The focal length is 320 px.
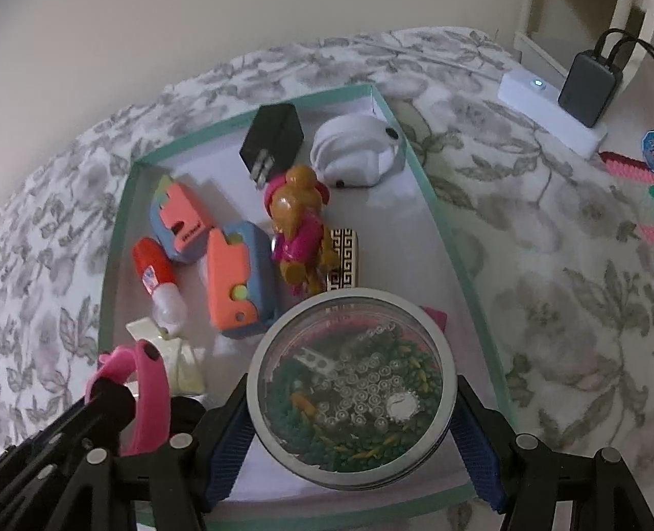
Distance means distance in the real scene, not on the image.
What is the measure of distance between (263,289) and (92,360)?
0.562ft

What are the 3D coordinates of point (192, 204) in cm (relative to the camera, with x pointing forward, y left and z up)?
(21.2, 9.8, 4.6)

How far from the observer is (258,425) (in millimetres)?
89

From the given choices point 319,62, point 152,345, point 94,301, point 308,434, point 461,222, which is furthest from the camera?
point 319,62

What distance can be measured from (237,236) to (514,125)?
0.26 metres

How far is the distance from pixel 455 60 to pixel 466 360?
1.128 ft

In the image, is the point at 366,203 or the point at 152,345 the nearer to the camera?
the point at 152,345

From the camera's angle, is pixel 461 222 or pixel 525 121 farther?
pixel 525 121

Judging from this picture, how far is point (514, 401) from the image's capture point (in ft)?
0.45

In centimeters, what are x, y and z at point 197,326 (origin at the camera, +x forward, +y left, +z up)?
(19.0, 8.5, -3.8)

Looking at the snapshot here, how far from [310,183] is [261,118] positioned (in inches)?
3.31

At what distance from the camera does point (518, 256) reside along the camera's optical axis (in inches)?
6.96

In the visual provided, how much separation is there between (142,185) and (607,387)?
1.321ft

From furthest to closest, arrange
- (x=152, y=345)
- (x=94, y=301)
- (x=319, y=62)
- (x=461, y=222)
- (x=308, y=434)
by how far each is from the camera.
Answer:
1. (x=319, y=62)
2. (x=94, y=301)
3. (x=461, y=222)
4. (x=152, y=345)
5. (x=308, y=434)

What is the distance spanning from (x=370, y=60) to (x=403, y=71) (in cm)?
4.7

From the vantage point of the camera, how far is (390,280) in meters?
0.18

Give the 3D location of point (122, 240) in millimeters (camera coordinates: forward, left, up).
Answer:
(217, 166, 24)

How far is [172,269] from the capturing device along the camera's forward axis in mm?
213

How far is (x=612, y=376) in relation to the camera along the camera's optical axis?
128 mm

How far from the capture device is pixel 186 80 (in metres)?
0.37

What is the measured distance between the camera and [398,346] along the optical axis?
0.10 metres

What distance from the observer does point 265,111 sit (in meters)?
0.22
